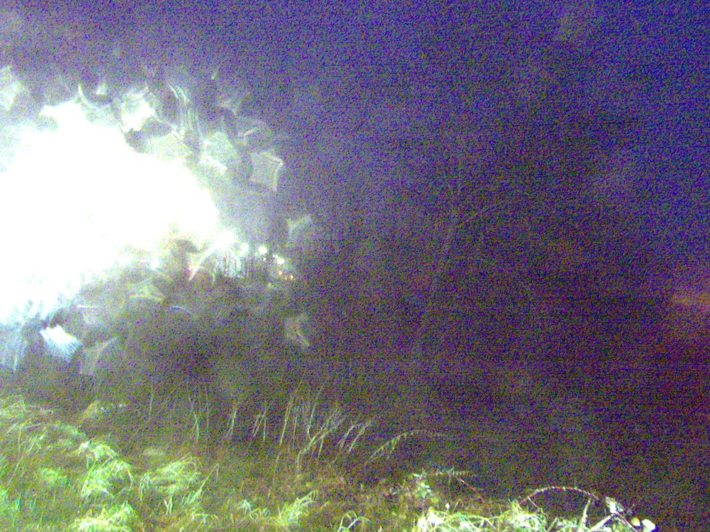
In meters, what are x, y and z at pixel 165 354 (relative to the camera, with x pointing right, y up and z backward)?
(-10.05, -4.50, -31.21)

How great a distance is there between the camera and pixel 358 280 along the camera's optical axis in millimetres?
25302

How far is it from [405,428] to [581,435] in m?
7.50

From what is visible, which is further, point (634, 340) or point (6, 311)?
point (634, 340)

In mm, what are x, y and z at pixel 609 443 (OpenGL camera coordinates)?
(9340, -6383, -23915)

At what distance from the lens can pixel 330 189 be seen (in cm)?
7690

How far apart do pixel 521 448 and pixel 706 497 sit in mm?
6708

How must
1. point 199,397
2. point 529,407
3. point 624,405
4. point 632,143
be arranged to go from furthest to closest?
1. point 624,405
2. point 529,407
3. point 199,397
4. point 632,143

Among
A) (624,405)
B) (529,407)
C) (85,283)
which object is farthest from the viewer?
(624,405)

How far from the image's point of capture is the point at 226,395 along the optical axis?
2379 cm

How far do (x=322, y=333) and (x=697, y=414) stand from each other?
23.5m

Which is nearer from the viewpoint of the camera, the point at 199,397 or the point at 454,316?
the point at 199,397

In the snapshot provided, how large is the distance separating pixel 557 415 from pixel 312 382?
41.6 ft

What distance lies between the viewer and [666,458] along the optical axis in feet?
79.6

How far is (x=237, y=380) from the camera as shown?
27501mm

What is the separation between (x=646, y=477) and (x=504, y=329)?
914 cm

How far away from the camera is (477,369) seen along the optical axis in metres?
28.5

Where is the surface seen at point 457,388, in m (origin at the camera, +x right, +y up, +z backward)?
(4.13, -4.85, -25.73)

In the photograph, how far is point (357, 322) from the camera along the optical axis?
83.5ft

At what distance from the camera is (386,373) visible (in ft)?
79.7

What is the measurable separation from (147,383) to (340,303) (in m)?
8.31

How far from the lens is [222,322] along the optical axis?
1290 inches

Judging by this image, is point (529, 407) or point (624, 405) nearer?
point (529, 407)
